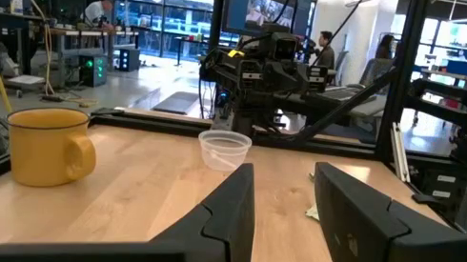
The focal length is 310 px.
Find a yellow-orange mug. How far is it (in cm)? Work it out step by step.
Position in the image: (42, 143)
Edge pixels: (11, 150), (92, 144)
Apparent size = √((92 - 11)² + (150 - 144)²) = 81 px
Actual size ≈ 11.4 cm
Distance from the camera = focal length · actual size / apparent size = 310 · 11.4 / 81 = 43.6 cm
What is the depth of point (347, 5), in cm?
552.9
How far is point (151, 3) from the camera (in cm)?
548.6
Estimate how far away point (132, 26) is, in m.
5.535
